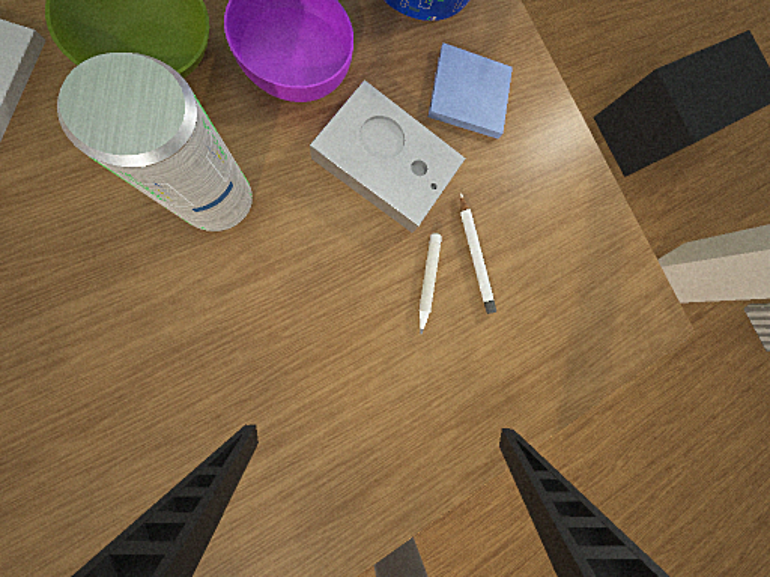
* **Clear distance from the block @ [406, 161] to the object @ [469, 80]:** 1.2 inches
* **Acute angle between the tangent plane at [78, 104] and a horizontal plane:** 0 degrees
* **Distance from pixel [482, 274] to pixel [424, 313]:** 2.9 inches
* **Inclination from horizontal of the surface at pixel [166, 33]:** 0 degrees
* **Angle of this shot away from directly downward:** 12 degrees
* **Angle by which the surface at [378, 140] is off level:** 0 degrees
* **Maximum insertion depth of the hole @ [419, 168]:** 0.3 inches
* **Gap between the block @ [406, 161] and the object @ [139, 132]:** 2.6 inches
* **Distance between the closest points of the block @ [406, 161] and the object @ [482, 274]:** 0.7 inches
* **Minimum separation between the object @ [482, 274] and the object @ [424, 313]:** 1.1 inches
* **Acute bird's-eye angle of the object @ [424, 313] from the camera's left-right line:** 80 degrees
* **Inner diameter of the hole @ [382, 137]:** 1.8 inches
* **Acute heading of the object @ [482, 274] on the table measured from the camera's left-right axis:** 76 degrees
